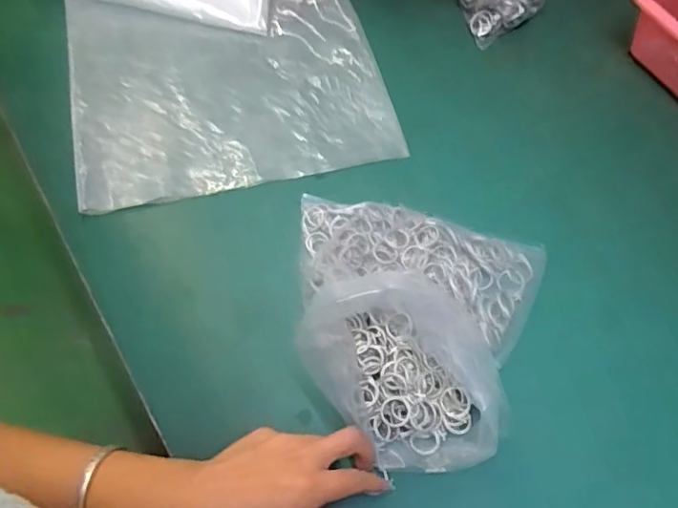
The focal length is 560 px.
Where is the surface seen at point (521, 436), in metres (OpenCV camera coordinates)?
(0.140, 0.140, 0.431)

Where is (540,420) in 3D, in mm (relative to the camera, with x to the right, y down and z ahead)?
(157, 130, 441)

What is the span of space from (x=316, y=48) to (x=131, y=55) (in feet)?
0.637

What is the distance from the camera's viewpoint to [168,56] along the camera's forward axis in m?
0.592

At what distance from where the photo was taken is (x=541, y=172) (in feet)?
1.872

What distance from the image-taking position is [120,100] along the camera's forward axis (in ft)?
1.836

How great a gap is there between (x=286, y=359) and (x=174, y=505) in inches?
5.20

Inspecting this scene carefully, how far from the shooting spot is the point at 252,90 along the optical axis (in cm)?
57.4

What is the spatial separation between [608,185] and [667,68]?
0.156m

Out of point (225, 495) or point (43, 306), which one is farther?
point (43, 306)

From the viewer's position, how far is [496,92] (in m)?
0.608

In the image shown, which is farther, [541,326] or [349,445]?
[541,326]

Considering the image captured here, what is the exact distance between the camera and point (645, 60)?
0.603 meters

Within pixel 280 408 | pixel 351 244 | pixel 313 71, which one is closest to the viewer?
pixel 280 408

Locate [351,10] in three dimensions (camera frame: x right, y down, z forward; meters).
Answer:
(0.014, -0.262, 0.608)

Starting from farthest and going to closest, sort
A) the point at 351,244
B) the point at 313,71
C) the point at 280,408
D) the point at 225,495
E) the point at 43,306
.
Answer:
the point at 43,306 > the point at 313,71 > the point at 351,244 > the point at 280,408 > the point at 225,495

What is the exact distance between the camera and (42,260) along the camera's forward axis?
49.18 inches

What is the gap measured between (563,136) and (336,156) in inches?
9.41

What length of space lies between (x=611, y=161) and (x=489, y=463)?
33.0cm

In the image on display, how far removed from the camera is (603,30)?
637mm

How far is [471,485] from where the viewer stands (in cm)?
41.4

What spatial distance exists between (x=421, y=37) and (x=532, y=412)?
1.366ft

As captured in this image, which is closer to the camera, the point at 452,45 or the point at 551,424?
the point at 551,424
